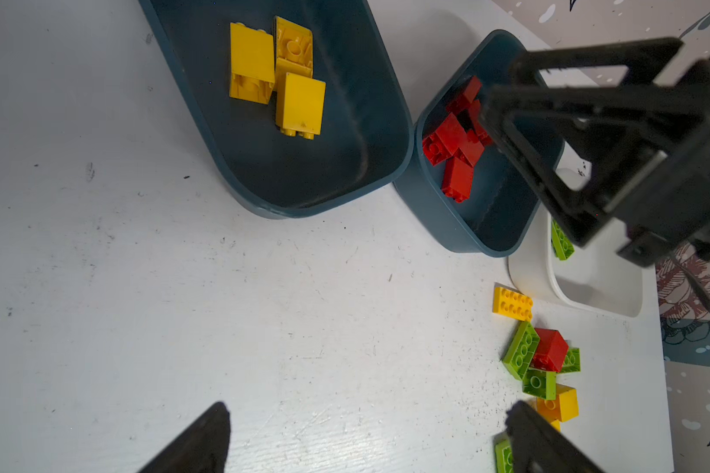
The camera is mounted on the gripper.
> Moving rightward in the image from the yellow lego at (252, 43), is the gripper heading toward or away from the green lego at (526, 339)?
toward
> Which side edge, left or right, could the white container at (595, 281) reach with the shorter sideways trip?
right
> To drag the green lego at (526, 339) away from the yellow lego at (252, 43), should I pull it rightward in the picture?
yes
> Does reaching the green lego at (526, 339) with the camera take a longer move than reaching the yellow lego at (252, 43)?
yes
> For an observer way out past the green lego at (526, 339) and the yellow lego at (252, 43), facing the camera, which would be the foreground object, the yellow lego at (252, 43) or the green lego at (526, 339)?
the green lego
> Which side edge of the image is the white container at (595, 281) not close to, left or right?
left
